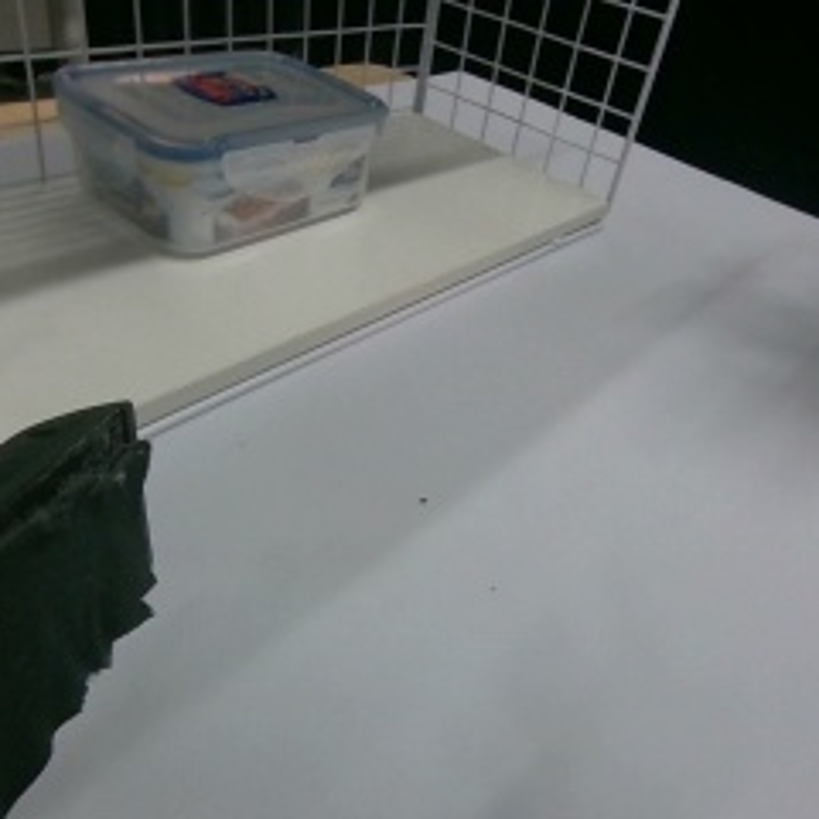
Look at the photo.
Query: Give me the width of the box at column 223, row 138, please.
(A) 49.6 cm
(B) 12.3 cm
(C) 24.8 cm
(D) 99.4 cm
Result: B
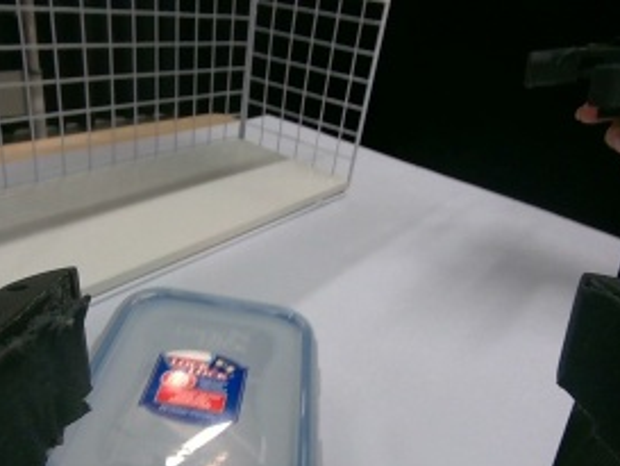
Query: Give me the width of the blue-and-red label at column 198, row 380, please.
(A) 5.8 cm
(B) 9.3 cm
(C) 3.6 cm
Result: C
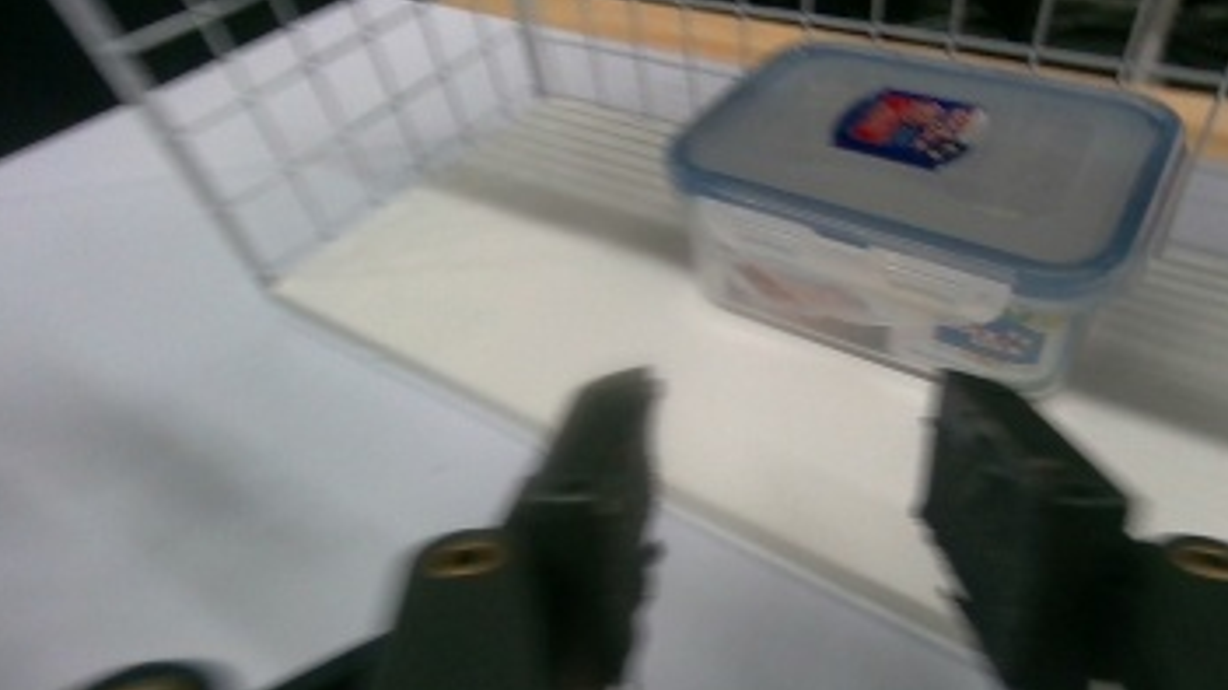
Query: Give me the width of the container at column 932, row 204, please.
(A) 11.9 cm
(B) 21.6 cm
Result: A
